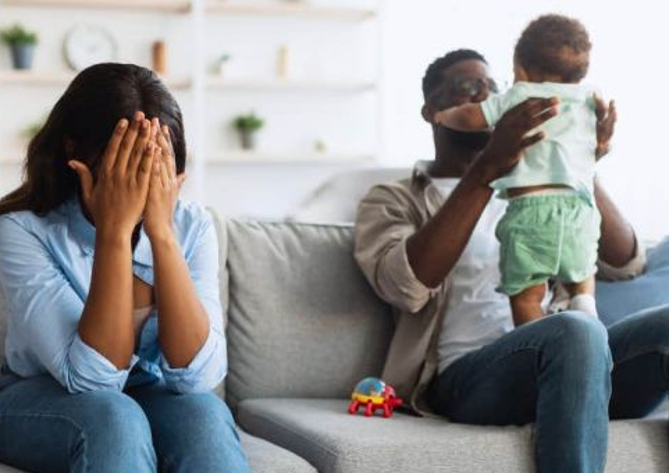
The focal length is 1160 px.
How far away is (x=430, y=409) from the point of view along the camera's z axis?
7.50 feet

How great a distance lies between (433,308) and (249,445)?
20.2 inches

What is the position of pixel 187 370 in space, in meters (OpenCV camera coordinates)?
(-0.23, 0.21, 1.78)

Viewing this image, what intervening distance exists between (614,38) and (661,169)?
1.78 feet

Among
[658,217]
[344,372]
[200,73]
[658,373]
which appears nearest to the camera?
[658,373]

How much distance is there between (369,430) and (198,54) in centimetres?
391

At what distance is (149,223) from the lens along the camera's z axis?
1771 millimetres

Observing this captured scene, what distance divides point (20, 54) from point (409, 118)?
6.46 feet

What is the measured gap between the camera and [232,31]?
603 centimetres

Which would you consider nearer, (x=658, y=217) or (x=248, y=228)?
(x=248, y=228)

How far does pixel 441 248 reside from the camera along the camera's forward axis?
2190 millimetres

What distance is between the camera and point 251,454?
192 centimetres

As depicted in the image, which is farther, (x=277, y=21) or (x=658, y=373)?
(x=277, y=21)

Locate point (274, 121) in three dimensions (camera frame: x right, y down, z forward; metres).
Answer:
(-0.32, -0.61, 6.14)

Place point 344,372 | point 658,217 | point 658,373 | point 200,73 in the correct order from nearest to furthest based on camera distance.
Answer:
point 658,373
point 344,372
point 658,217
point 200,73

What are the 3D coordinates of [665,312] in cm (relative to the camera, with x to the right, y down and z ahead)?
(59, 14, 208)

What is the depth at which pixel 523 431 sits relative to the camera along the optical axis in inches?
80.0

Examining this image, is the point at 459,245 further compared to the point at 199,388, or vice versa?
the point at 459,245

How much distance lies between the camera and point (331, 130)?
246 inches

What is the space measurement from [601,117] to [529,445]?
738mm

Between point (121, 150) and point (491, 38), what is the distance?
3794 millimetres

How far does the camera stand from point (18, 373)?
1.89 metres

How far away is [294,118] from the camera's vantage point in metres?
6.18
